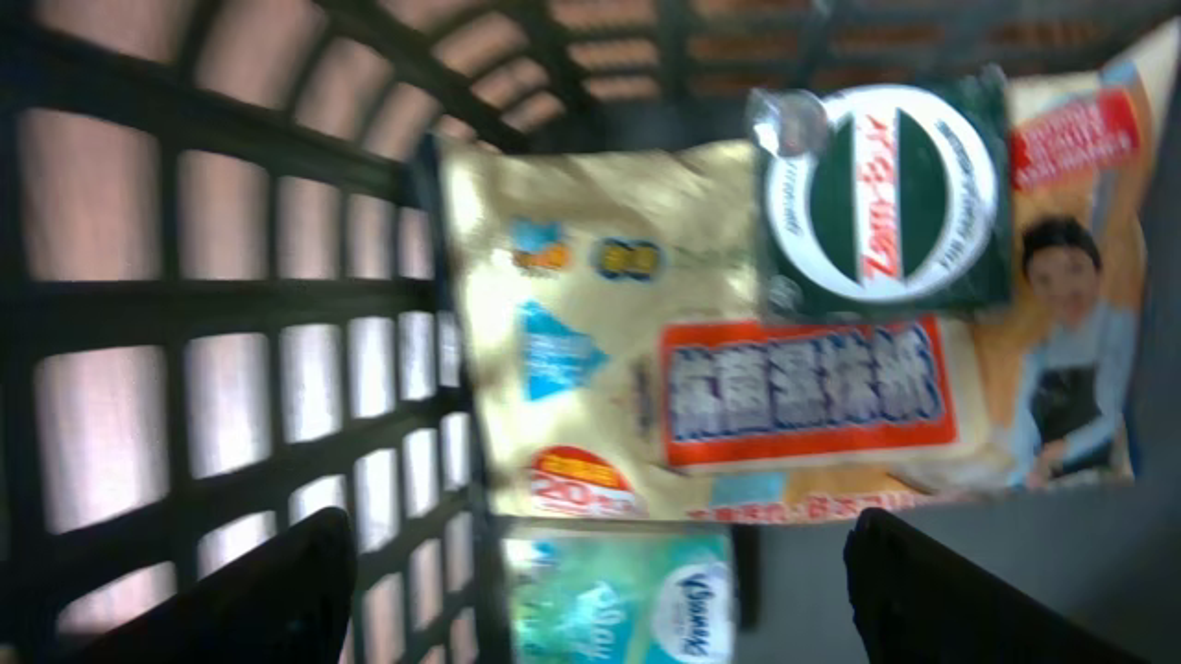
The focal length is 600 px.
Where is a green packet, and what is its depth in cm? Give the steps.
Position in the image: (882, 248)
Edge pixels: (758, 204), (1009, 190)
Span in pixels = sqrt((1009 - 758)^2 + (204 - 190)^2) = 251 px
True span: about 6.4 cm
Depth = focal length * true span / span in pixels = 600 * 6.4 / 251 = 15.3 cm
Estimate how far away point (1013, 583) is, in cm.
19.7
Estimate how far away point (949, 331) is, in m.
0.165
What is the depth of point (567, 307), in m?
0.163
